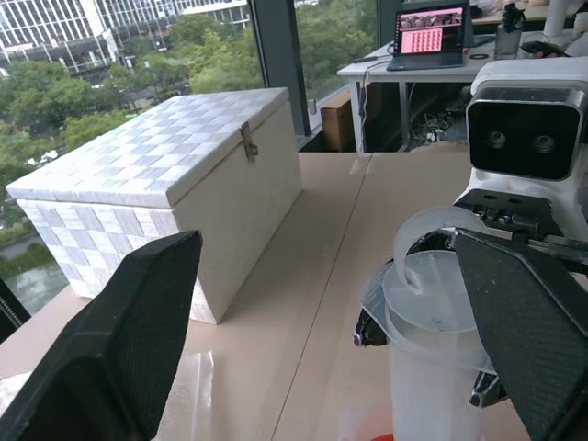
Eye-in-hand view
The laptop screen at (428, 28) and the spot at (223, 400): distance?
1477 mm.

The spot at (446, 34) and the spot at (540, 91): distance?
1452 mm.

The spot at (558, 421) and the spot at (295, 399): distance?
279 mm.

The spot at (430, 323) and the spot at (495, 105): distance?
93 mm.

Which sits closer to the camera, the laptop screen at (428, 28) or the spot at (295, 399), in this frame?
The spot at (295, 399).

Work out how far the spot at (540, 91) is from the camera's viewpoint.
141 mm.

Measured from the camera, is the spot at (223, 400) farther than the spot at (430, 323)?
Yes.

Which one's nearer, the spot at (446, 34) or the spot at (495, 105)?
The spot at (495, 105).

